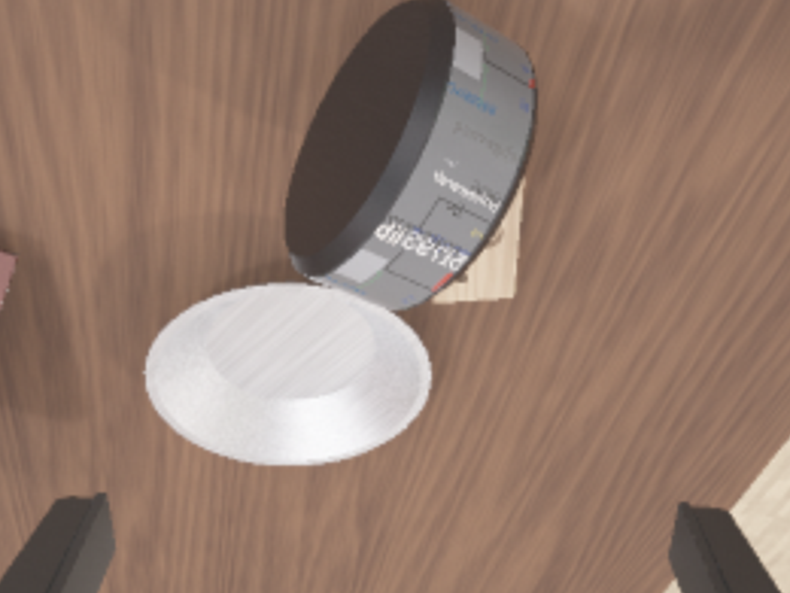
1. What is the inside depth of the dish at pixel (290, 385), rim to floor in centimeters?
2cm
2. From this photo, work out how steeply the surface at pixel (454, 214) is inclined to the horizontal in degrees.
20 degrees
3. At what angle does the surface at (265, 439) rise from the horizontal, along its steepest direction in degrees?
47 degrees
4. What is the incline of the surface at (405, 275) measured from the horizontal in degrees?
11 degrees
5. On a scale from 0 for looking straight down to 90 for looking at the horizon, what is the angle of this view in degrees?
45 degrees
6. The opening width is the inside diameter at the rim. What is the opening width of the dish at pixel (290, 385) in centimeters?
11cm
